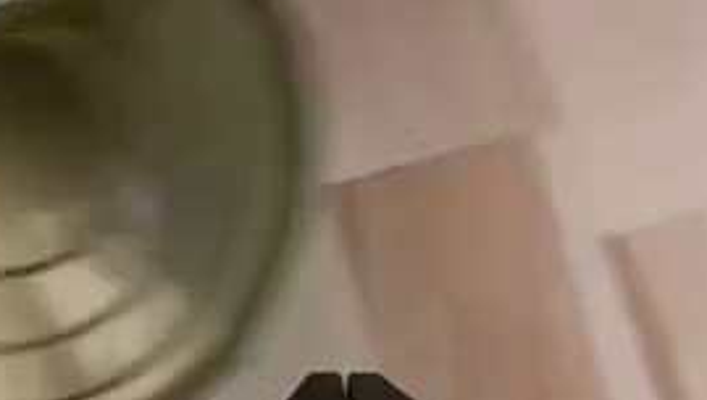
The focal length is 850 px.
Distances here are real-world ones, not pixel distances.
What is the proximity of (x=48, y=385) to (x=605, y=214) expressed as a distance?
0.099m

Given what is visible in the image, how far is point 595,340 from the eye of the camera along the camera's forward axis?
5.77 inches

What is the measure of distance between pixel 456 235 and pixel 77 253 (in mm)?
64

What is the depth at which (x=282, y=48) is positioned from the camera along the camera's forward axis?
15.2cm

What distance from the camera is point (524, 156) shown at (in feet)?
0.505

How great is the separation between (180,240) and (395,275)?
1.44 inches

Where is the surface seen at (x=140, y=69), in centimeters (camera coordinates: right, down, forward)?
(-3.7, -2.2, 14.6)

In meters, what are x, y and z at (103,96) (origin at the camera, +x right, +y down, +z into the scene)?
(-0.043, -0.018, 0.144)

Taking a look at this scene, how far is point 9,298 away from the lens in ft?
0.438

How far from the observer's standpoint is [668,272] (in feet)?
0.498

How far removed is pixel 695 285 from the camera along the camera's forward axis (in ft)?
0.498

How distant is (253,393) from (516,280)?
48 mm

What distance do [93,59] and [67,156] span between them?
0.058 ft

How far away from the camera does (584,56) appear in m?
0.161

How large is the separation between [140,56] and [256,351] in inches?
2.14

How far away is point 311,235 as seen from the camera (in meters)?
0.144

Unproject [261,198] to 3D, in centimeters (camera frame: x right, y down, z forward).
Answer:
(-1.6, 0.0, 14.4)

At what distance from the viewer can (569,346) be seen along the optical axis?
14.6 centimetres
